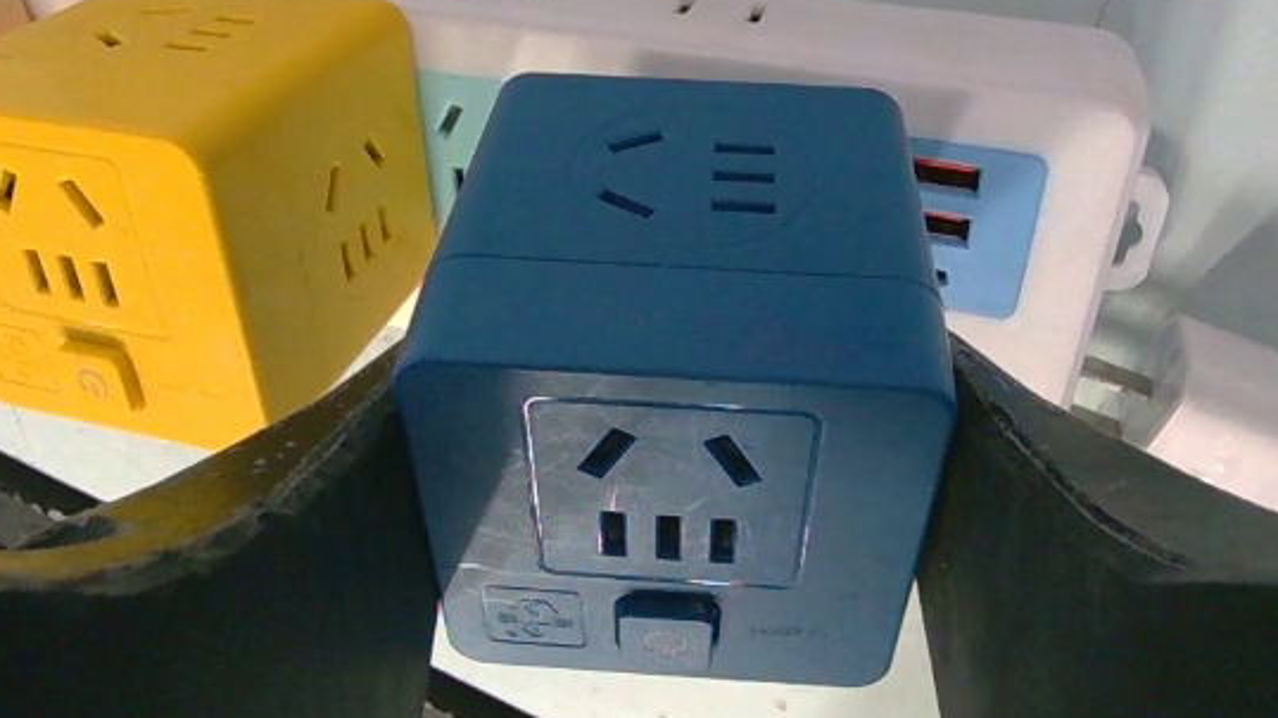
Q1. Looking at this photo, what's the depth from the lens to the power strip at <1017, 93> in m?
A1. 0.161 metres

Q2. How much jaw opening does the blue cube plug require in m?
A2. 0.054 metres

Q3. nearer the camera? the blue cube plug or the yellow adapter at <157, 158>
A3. the blue cube plug

